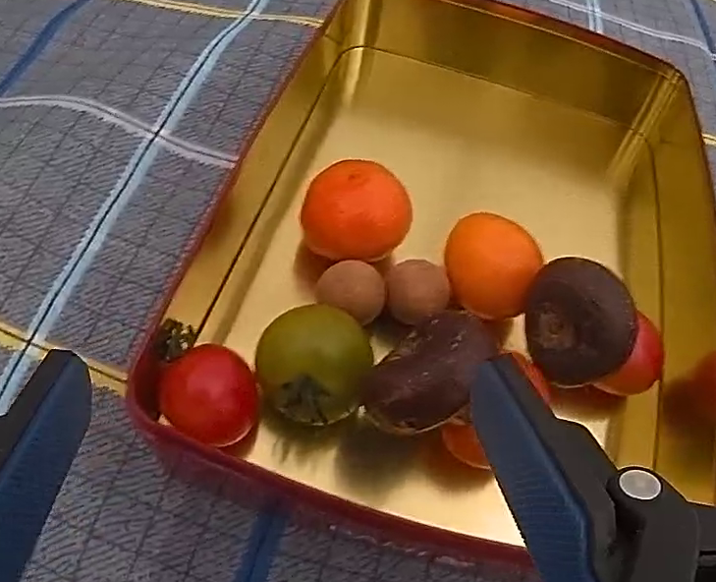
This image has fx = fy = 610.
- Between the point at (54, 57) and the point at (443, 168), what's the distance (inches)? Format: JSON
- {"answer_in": 8.3}
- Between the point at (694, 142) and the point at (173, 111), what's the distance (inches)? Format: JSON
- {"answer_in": 9.4}
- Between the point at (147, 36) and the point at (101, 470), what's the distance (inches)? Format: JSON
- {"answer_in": 9.0}
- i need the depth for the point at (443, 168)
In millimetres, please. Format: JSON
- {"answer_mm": 265}
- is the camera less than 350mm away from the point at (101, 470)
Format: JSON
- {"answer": true}
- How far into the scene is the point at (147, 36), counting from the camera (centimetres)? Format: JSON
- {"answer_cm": 29.0}
